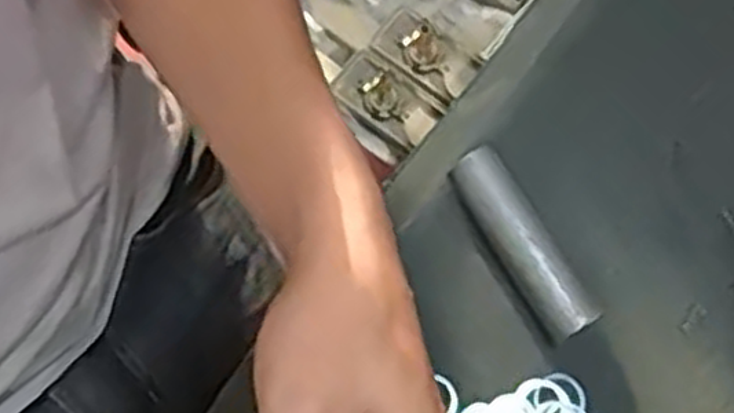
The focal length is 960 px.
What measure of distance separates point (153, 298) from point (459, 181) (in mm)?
193

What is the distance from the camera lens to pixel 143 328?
524mm

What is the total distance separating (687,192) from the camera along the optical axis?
0.464m

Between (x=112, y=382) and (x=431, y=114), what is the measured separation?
30.0 cm

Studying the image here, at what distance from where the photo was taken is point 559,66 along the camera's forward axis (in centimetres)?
47.1

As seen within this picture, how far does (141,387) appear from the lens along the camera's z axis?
51.1cm

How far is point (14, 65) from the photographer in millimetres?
411

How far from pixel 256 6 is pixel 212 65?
0.032 meters

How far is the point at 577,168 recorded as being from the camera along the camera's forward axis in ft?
1.511

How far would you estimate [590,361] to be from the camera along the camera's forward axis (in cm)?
43.5

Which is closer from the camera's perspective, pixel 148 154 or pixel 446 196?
pixel 446 196

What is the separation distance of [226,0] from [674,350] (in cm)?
25.5

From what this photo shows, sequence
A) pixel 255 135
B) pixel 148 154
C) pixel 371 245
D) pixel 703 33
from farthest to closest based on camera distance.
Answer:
pixel 148 154
pixel 703 33
pixel 255 135
pixel 371 245

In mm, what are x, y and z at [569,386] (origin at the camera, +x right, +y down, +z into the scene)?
(91, 81, 432)

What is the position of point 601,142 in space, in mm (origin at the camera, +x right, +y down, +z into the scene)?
(113, -31, 465)

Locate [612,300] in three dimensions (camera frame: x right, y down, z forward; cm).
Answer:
(11.3, 4.4, 44.6)

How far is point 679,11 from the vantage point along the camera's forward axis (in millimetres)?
497

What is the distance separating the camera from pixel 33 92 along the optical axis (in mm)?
433

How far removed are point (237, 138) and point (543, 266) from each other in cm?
14.6

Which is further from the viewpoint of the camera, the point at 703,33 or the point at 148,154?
the point at 148,154

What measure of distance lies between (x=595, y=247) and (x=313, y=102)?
15.7cm

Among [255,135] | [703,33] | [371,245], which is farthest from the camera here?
[703,33]

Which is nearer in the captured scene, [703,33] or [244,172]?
[244,172]
